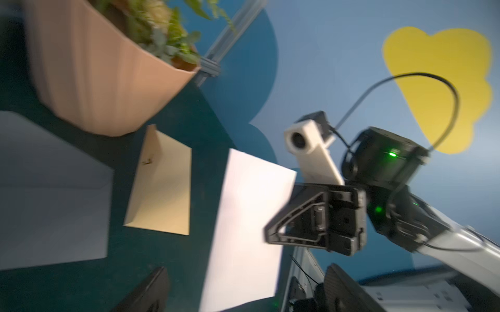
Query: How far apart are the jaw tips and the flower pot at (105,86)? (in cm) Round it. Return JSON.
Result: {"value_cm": 26}
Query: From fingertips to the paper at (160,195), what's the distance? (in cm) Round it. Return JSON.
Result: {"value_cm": 26}
